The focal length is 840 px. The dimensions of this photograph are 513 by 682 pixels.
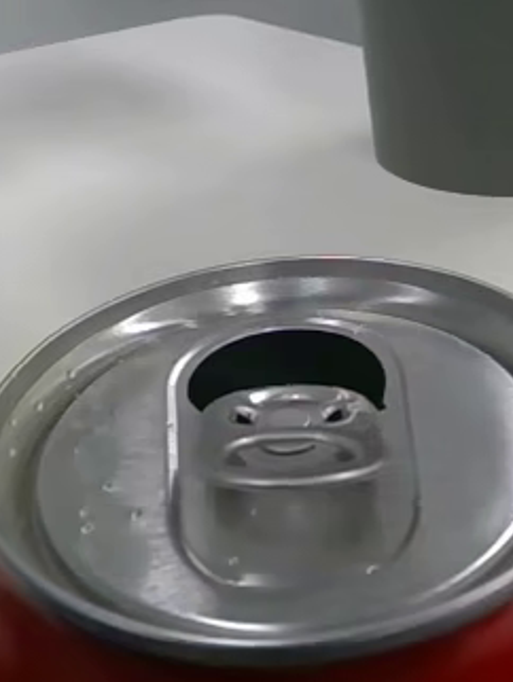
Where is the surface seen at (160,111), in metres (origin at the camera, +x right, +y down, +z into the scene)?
(-0.073, -0.174, 0.641)

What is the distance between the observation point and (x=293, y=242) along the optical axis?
1.337 feet

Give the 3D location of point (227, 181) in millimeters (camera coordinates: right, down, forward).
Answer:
(-16, -93, 492)

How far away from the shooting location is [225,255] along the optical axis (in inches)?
15.87

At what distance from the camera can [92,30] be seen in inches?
66.13

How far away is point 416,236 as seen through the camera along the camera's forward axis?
0.401 m

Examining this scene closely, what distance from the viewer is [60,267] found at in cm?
40.5

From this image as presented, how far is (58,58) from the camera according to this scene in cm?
84.7

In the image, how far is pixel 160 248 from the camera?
1.368ft

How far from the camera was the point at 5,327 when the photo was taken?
35.6 cm

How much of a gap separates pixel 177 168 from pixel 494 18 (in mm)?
212

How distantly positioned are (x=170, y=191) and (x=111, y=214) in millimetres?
42
